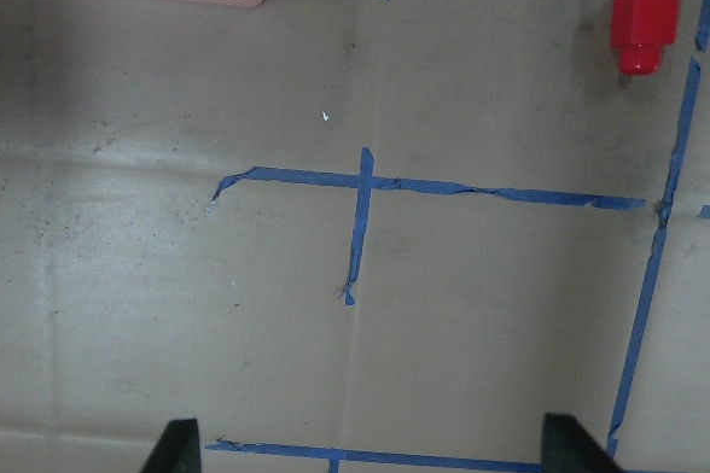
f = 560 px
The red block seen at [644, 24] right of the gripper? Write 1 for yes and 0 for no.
1

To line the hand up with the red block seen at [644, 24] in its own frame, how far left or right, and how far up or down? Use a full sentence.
The alignment correction needed for the red block seen at [644, 24] in the tool frame is 20.5 centimetres to the right and 17.6 centimetres up.

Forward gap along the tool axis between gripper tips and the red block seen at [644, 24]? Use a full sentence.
Counting only the direction the gripper points, the red block seen at [644, 24] is ahead of the jaw tips by 23.6 centimetres.

